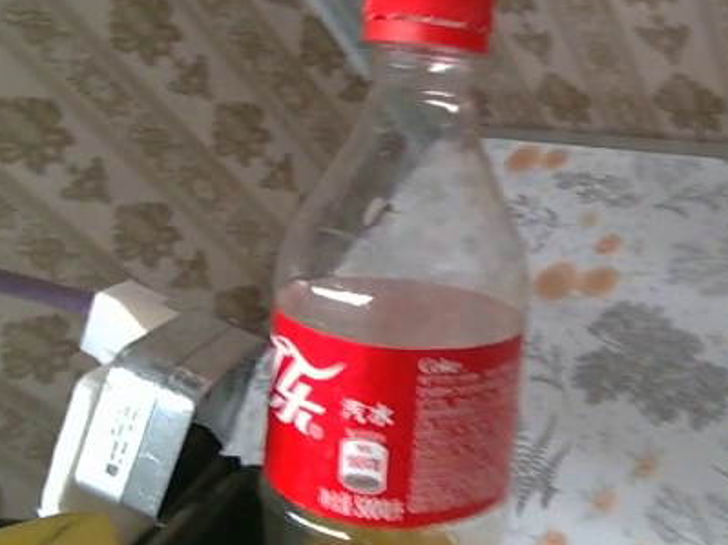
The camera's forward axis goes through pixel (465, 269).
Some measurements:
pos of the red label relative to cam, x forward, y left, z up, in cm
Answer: [15.7, 1.6, -3.7]
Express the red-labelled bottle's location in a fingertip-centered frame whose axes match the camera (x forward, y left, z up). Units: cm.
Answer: [6.2, 1.5, 2.8]
